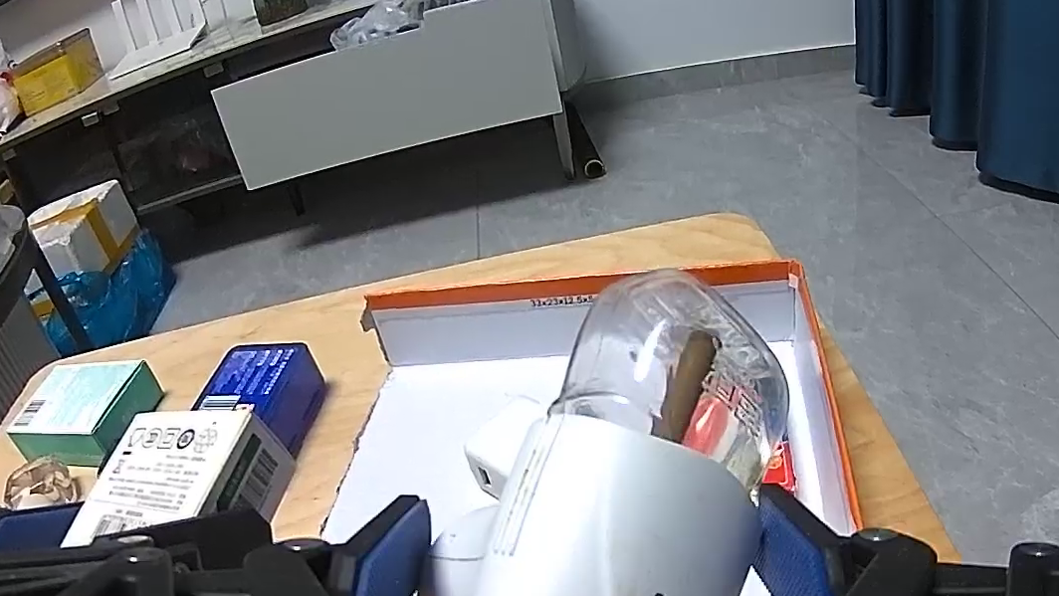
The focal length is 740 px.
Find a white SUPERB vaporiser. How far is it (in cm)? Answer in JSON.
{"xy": [615, 548], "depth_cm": 10.2}
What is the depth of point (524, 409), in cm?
31.8
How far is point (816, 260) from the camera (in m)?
1.104
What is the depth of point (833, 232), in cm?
115.7
